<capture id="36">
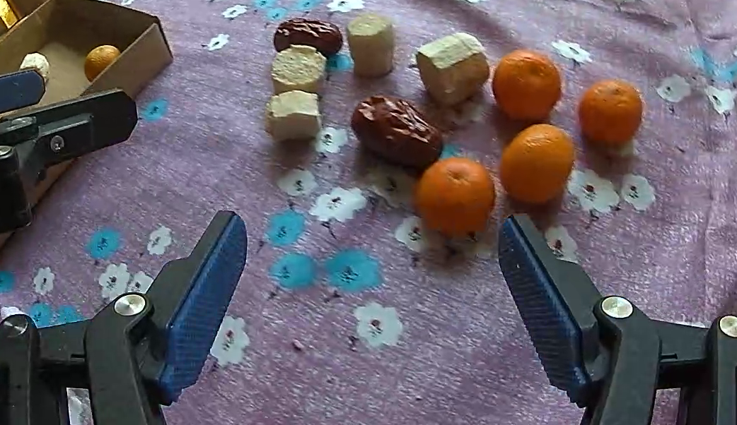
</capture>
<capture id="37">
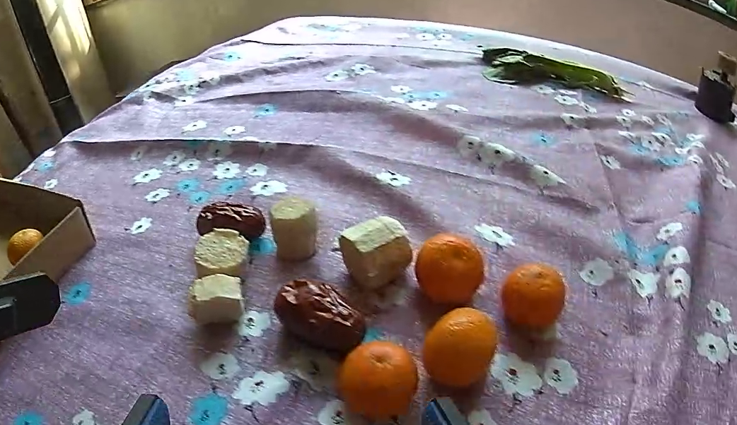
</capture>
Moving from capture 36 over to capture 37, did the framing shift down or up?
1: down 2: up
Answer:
2
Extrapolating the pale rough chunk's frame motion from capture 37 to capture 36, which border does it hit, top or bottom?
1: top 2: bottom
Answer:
1
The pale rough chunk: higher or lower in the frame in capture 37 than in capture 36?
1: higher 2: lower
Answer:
2
